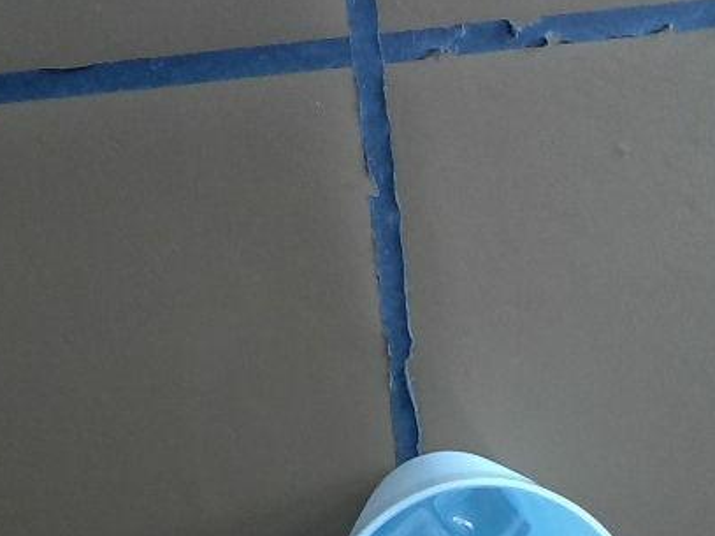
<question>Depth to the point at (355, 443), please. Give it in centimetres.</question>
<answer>26.4cm.</answer>
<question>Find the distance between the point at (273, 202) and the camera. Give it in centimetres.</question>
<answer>26.6cm.</answer>
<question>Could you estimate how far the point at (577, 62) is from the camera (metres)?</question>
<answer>0.264m.</answer>
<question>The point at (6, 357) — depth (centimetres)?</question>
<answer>26.7cm.</answer>
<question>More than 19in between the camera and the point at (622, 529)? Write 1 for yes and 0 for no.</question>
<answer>0</answer>
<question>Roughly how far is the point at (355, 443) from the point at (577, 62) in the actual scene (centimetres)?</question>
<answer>14.4cm.</answer>
